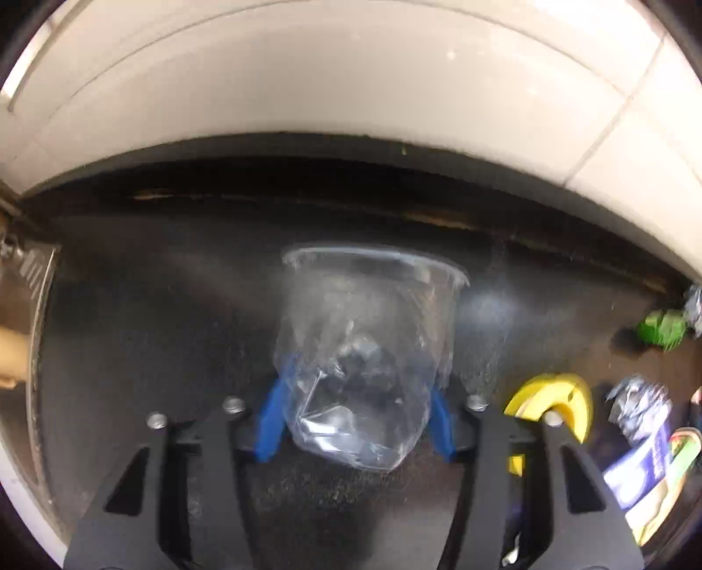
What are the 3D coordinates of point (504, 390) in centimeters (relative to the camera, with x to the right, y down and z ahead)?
(8.6, 5.8, 12.7)

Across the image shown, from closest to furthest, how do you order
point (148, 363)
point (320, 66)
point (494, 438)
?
point (494, 438) < point (320, 66) < point (148, 363)

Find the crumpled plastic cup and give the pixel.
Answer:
(366, 355)

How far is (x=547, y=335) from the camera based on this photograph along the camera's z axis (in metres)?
0.14

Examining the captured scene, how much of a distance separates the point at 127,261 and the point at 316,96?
17.7 centimetres

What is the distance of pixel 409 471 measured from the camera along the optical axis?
0.12m

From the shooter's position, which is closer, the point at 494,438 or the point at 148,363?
the point at 494,438

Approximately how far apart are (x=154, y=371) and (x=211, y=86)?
0.556ft

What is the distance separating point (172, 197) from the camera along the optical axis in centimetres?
16.8

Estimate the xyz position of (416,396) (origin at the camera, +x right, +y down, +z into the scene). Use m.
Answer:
(0.023, 0.039, 0.089)

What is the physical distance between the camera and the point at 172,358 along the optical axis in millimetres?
133

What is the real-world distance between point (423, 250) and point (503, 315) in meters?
0.06

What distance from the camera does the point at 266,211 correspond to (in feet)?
0.53

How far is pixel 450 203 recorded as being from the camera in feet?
0.48

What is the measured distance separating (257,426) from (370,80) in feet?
0.47

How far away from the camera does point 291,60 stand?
89 millimetres

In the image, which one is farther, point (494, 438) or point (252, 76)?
point (252, 76)

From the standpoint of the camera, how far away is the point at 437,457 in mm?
117
